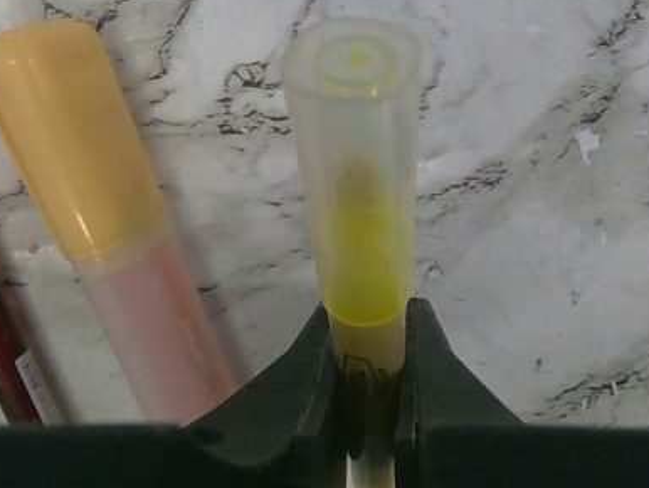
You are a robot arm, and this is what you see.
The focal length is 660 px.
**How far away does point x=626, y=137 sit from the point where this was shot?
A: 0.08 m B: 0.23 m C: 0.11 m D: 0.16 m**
D

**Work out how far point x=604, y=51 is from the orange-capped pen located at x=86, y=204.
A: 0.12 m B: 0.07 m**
A

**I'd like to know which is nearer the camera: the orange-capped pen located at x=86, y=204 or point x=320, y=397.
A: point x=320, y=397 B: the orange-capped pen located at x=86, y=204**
A

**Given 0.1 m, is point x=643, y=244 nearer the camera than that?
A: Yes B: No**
B

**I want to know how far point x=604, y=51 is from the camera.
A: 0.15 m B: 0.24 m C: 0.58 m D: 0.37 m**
A

